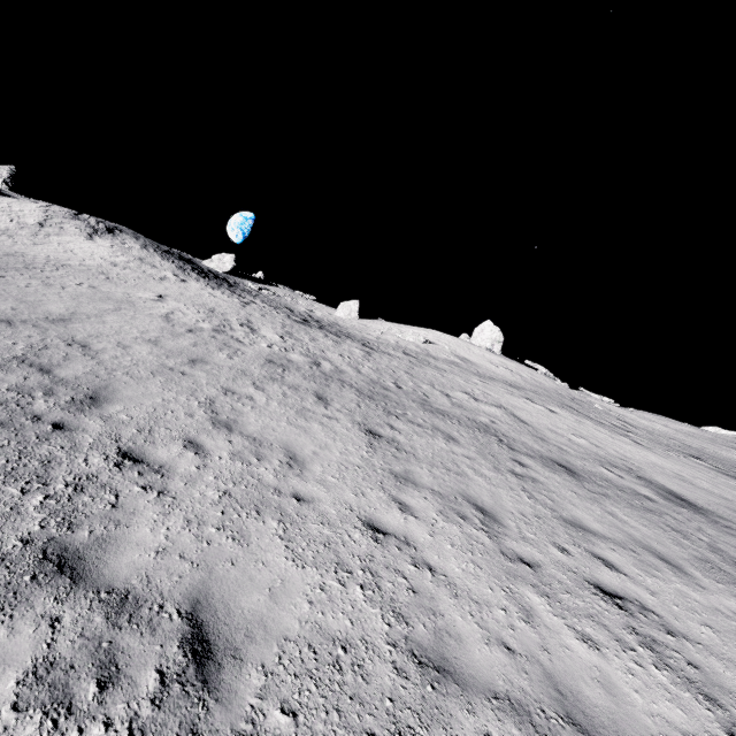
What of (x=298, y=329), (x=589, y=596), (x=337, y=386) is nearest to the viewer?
(x=589, y=596)

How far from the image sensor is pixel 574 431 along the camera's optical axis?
17.8m

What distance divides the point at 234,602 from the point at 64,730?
157 centimetres

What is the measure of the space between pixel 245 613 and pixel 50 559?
2106 mm

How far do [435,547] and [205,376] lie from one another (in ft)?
25.3

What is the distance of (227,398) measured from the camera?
9.45m

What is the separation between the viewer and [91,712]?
9.04ft

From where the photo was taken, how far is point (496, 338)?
125 feet

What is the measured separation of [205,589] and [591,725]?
4388 millimetres

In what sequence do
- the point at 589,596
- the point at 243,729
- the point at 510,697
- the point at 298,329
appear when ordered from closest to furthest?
the point at 243,729, the point at 510,697, the point at 589,596, the point at 298,329

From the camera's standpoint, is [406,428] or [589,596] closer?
[589,596]

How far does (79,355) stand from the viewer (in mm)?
9070

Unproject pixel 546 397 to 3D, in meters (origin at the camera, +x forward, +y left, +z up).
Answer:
(25.66, -12.47, -2.04)

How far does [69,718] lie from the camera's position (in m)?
2.69

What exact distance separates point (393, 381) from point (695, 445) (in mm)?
27344

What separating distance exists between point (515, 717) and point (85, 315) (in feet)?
48.9

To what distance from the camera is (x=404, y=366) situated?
71.1 feet

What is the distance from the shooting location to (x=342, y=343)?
74.8 feet

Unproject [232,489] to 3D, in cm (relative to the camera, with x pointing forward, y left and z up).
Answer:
(592, 217, -195)

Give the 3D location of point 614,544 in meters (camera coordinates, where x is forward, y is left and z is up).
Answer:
(7.96, -5.33, -3.82)

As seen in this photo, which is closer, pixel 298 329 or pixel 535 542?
pixel 535 542

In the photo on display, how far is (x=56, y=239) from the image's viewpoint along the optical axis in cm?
2447

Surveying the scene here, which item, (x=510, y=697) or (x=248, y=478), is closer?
(x=510, y=697)
